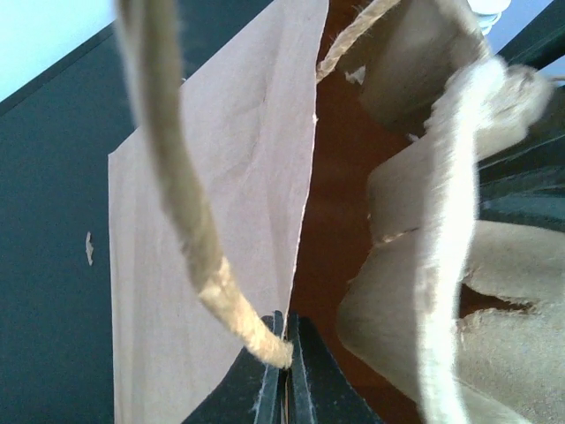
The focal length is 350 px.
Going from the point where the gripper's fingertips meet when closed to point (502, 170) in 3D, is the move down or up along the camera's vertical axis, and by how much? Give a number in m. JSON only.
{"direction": "up", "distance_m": 0.046}

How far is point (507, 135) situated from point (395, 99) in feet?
0.142

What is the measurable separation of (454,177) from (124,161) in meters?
0.429

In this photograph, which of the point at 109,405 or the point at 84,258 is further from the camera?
the point at 84,258

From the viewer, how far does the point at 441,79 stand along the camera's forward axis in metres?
0.113

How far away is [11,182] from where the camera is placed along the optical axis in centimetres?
41.3

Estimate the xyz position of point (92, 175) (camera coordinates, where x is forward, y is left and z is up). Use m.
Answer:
(0.427, 0.238, 0.049)

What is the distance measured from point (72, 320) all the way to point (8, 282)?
8.4cm

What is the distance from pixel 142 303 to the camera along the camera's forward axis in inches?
13.77

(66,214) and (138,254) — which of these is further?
(66,214)

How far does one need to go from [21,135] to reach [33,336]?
10.11 inches

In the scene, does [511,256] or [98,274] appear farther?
[98,274]

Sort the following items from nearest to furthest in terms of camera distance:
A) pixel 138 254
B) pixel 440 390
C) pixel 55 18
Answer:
1. pixel 440 390
2. pixel 138 254
3. pixel 55 18

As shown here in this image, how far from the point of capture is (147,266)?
359 millimetres

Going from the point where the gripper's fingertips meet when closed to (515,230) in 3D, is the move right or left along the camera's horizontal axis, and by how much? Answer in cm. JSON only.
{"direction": "right", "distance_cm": 7.8}

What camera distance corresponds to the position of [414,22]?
0.363 ft

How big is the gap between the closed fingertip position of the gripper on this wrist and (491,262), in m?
0.081

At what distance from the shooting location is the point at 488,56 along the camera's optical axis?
0.300 ft

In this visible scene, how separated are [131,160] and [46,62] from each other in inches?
8.96

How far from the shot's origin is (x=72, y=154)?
436 millimetres

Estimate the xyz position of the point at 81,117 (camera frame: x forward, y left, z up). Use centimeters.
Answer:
(46.0, 27.1, 13.1)

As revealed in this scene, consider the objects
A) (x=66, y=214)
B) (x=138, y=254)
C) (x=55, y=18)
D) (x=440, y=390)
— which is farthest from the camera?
(x=55, y=18)

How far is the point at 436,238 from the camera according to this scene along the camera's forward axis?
0.217ft

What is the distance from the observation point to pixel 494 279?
12.3cm

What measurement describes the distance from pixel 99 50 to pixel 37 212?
0.869 ft

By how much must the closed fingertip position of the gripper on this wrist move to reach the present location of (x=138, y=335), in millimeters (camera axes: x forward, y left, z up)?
(246, 145, -87)

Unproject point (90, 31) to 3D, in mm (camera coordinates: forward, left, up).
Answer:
(524, 296, 280)
